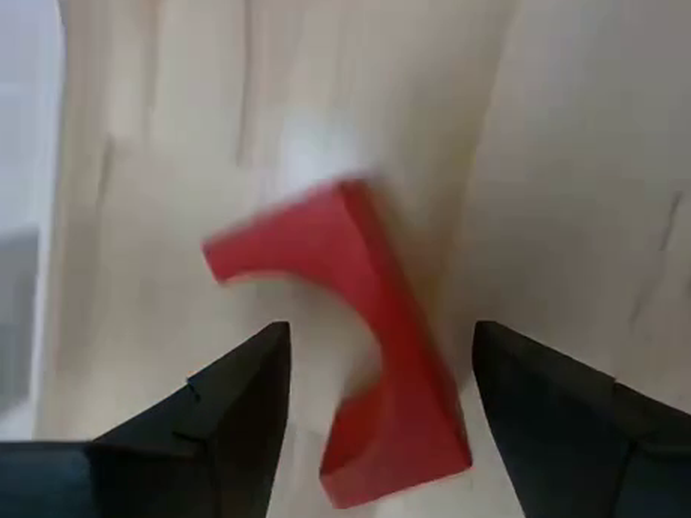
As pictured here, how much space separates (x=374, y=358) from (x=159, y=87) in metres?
0.08

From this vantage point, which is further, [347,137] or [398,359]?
[347,137]

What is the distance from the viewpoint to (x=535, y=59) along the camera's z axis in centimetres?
10.1

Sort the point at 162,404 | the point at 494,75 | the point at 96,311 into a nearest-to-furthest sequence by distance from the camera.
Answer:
the point at 162,404, the point at 494,75, the point at 96,311

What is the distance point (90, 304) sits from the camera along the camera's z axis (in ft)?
0.41

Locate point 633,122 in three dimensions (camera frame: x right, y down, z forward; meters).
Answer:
(0.060, -0.028, 0.101)

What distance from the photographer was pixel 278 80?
4.24 inches

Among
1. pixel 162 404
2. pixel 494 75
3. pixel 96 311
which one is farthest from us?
pixel 96 311

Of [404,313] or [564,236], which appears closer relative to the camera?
[404,313]

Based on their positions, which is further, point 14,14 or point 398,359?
point 14,14

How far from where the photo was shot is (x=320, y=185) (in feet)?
0.36

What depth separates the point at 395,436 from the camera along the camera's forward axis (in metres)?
0.09

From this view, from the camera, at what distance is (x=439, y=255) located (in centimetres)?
11.1

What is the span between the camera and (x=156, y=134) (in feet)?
0.37

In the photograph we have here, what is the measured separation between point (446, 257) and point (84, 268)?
0.09m

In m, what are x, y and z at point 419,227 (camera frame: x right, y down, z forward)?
(0.017, -0.007, 0.111)

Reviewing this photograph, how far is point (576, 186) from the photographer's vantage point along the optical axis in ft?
0.34

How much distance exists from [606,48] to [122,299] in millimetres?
124

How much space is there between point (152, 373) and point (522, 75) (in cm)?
11.3

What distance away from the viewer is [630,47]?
3.88 inches

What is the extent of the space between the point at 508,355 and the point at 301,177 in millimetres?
58

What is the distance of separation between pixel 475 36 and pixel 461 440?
81 mm

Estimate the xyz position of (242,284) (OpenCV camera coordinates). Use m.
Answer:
(-0.025, 0.006, 0.118)
